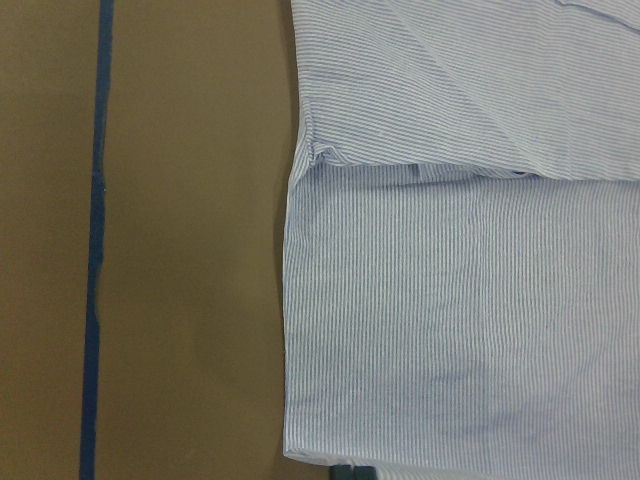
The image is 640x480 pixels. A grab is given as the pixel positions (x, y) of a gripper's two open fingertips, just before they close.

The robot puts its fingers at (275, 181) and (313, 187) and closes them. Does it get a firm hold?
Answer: Yes

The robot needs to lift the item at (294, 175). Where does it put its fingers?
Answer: [[270, 171], [320, 182]]

